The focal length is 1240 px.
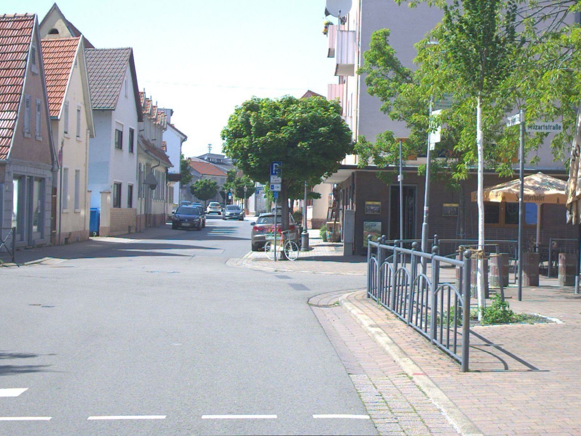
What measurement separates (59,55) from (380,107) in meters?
13.8

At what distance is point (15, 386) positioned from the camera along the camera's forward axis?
10.5 meters

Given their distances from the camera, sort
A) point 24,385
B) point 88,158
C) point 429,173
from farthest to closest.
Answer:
point 88,158 > point 429,173 > point 24,385

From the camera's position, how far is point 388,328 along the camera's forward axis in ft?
49.1

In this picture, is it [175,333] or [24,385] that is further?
[175,333]

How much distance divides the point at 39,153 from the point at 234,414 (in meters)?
32.7

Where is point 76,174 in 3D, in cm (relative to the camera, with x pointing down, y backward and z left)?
(-161, -4698, 809)

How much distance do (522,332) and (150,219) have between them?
55.2m

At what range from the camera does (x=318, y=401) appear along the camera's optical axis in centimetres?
933

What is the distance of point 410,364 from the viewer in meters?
11.5

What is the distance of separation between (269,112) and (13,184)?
798 centimetres

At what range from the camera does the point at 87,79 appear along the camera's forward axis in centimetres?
4797

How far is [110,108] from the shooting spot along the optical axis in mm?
57336

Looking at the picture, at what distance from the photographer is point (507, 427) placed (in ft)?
27.2

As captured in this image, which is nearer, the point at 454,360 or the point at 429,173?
the point at 454,360

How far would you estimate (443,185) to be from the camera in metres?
40.3

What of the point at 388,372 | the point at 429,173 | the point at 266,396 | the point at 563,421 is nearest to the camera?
the point at 563,421

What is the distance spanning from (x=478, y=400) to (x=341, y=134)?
2825 centimetres

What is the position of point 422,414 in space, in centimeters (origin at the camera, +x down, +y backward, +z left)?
(137, -876, -93)

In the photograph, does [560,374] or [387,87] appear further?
[387,87]

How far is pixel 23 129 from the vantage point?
38039mm

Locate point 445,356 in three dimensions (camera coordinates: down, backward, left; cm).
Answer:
(133, -1202, -150)

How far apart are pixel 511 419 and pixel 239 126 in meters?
30.8
